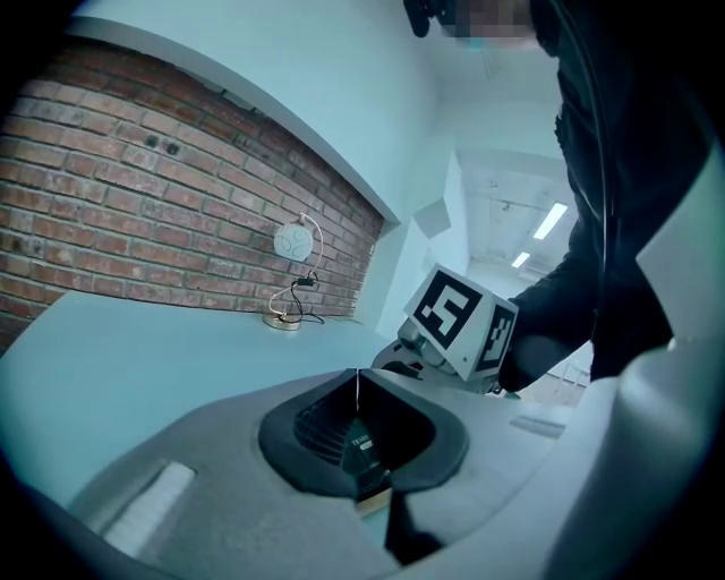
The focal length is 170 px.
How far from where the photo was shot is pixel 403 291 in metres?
1.15

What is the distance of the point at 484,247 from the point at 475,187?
2.22 meters

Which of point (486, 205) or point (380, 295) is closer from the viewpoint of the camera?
point (380, 295)

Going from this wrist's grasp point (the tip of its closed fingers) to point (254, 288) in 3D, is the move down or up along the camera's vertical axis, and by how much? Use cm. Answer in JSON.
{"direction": "up", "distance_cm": 5.8}

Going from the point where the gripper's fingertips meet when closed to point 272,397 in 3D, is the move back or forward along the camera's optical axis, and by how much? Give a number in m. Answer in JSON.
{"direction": "back", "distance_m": 0.043}

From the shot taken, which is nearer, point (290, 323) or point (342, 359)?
point (342, 359)

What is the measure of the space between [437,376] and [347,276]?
2.763 feet

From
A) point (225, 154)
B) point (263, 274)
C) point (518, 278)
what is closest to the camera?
point (225, 154)

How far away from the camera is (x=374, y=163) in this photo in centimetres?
67.4

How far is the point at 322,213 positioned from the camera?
0.72 m

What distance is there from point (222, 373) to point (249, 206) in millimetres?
505

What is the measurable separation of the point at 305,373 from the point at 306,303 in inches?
17.62

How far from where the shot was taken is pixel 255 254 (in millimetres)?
550

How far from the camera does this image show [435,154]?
0.89 metres

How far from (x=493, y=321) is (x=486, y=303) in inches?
0.60

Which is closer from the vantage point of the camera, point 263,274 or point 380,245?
point 263,274

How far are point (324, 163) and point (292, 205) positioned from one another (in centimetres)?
24.5

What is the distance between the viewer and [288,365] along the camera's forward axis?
387 mm

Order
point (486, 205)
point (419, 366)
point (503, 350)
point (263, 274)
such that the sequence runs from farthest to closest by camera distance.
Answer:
point (486, 205), point (263, 274), point (419, 366), point (503, 350)

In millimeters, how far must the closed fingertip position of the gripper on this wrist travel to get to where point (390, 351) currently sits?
104

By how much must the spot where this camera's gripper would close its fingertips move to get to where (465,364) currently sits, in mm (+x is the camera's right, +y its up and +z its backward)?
(70, -2, 1)

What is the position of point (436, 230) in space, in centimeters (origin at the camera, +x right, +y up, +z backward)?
(57.6, 44.0, -117.4)

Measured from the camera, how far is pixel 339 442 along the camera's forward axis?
80 mm

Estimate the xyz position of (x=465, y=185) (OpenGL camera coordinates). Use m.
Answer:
(1.626, 1.610, -2.151)

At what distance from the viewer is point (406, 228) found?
3.218 ft

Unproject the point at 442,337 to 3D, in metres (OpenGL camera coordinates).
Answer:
(0.069, -0.040, -0.132)

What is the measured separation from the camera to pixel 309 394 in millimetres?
73
